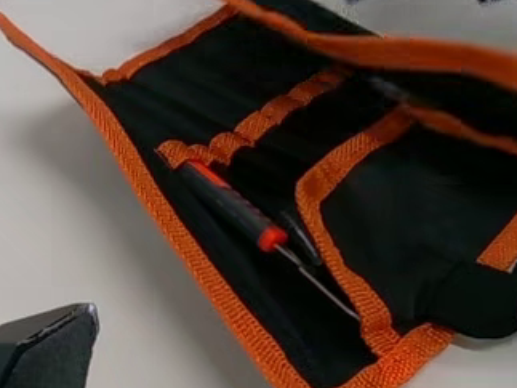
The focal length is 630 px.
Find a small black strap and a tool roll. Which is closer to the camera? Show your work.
Small black strap: at (477, 297), depth ≈ 18.1 cm
Tool roll: at (349, 181), depth ≈ 21.3 cm
Compare the depths: 18.1 < 21.3
Closer to the camera: small black strap
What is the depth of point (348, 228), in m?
0.201
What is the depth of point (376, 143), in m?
0.223
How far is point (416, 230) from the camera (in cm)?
20.0
